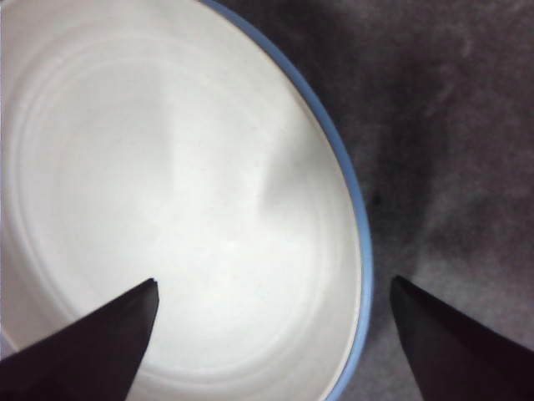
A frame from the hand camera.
Input: sideways and vertical correction to aim the gripper at the white plate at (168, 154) in cm? Roughly is fine. Use signs: + is right and down.
Output: [-5, -3]
Input: How far should I advance the hand so its fingertips are level with the white plate in cm? Roughly is fine.
Output: 6
